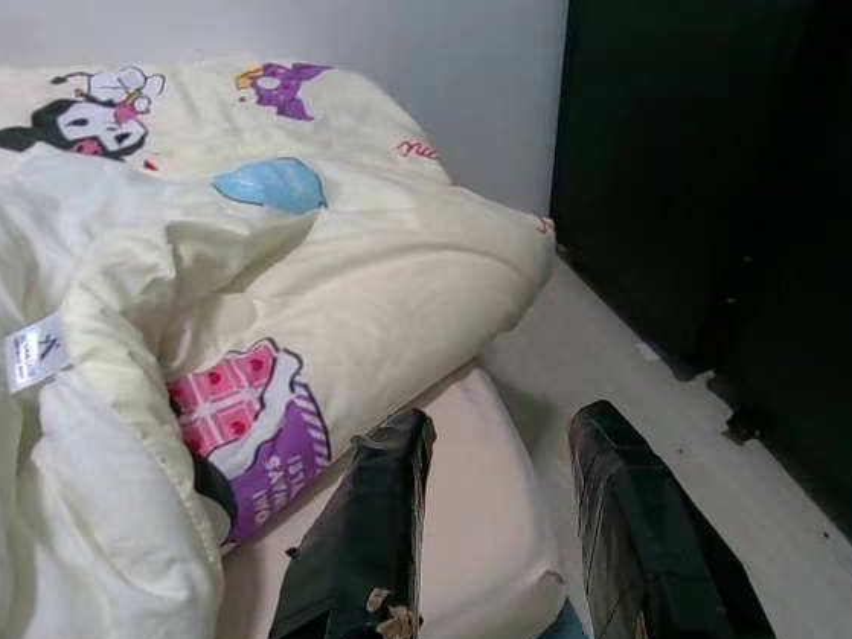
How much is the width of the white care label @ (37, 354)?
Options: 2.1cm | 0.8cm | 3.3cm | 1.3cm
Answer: 3.3cm
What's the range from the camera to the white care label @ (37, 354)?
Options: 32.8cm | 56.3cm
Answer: 32.8cm
